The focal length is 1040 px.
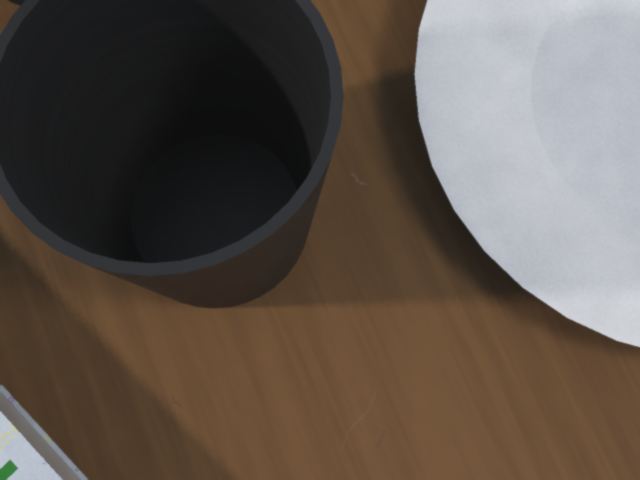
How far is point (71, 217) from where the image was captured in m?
0.284

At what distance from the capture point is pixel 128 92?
1.024ft

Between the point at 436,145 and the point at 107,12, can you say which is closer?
the point at 107,12

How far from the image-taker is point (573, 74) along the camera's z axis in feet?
1.151

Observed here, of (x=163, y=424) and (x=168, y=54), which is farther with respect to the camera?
(x=163, y=424)

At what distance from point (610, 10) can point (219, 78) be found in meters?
0.139

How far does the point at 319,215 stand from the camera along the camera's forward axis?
0.345 m

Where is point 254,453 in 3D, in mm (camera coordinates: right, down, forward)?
(-20, 67, 325)

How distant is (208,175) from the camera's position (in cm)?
34.7

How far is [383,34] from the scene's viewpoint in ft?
1.188

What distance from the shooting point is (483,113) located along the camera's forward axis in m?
0.340

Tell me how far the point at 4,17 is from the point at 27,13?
12.0 cm

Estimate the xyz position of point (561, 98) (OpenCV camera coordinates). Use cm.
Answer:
(8.1, -4.7, 34.9)

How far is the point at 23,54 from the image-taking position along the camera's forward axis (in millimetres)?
264

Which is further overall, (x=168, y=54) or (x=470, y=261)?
(x=470, y=261)

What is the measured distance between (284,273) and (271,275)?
22mm

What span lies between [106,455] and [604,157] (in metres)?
0.187

